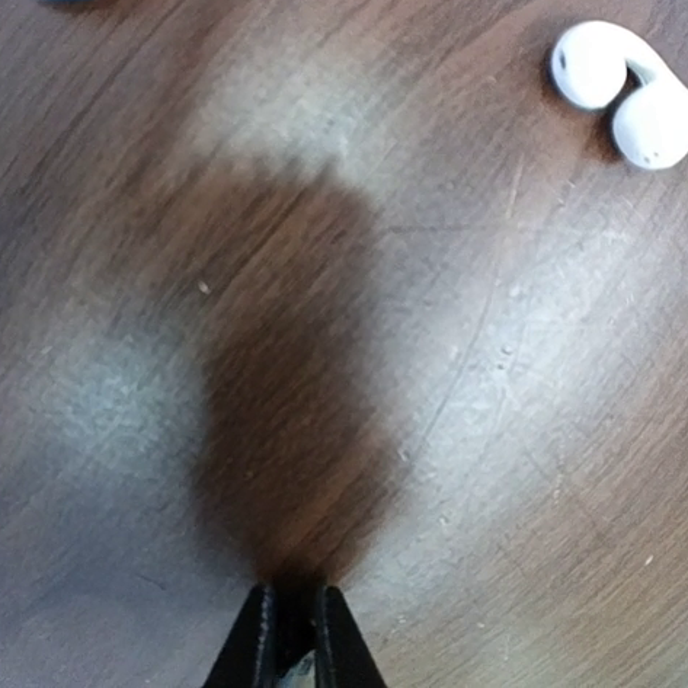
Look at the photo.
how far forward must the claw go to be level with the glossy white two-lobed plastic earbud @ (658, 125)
0.6 cm
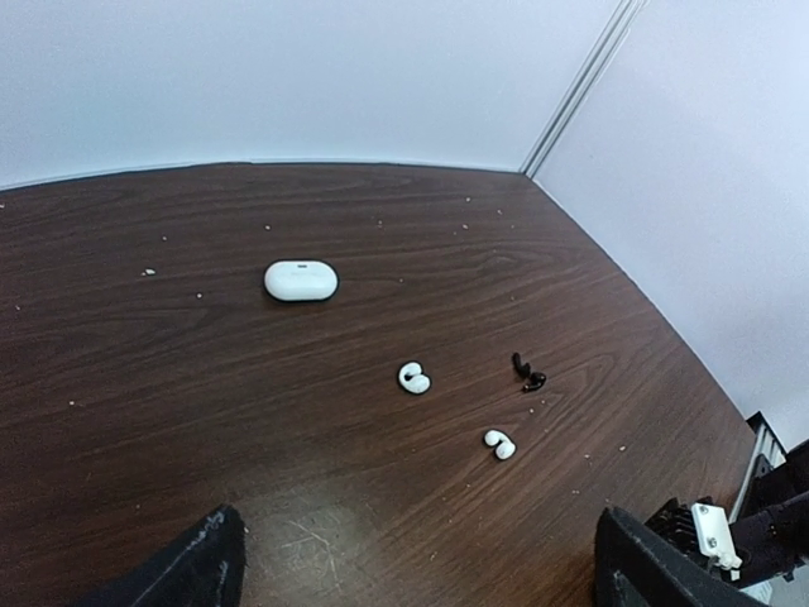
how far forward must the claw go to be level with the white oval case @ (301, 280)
28.2 cm
